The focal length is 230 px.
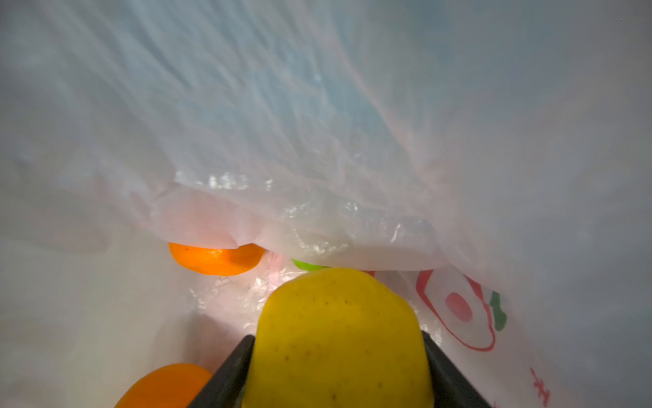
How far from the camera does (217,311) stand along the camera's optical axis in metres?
0.208

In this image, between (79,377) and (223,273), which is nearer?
(223,273)

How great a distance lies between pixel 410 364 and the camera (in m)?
0.068

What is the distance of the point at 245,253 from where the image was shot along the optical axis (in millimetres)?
172

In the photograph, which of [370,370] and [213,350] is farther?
[213,350]

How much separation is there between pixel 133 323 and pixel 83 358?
5.6 centimetres

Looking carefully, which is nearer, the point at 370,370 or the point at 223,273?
the point at 370,370

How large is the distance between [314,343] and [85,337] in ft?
0.937

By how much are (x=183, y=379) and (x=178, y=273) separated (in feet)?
0.301

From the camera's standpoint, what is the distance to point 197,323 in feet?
0.684

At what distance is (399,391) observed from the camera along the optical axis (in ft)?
0.209

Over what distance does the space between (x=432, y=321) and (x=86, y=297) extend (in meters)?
0.325

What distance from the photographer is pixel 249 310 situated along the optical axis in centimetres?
20.5

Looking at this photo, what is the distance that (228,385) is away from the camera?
6.9 centimetres

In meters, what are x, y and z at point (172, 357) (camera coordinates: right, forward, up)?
(-0.143, 0.205, -0.120)

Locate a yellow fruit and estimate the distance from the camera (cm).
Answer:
[339,318], 7.0 cm

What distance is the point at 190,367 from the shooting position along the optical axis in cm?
17.3

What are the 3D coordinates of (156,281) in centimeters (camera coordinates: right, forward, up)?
(-16.9, 22.0, -6.0)

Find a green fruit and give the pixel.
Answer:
(307, 266)
